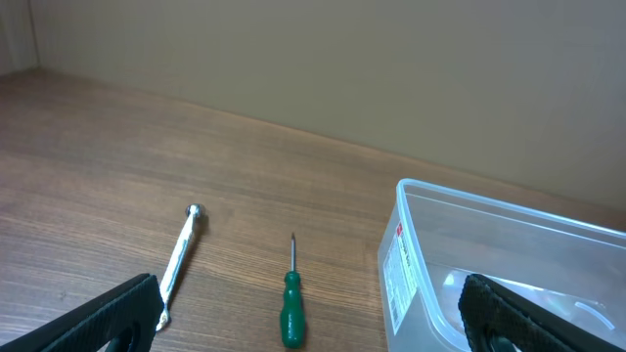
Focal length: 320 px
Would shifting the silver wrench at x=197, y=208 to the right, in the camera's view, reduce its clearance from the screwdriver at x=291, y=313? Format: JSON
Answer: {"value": "yes"}
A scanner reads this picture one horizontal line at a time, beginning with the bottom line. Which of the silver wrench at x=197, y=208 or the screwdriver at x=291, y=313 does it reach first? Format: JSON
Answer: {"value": "the screwdriver"}
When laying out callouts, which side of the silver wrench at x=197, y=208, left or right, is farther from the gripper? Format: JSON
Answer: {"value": "left"}
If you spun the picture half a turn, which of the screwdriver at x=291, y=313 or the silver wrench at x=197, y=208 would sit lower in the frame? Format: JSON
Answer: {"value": "the silver wrench"}
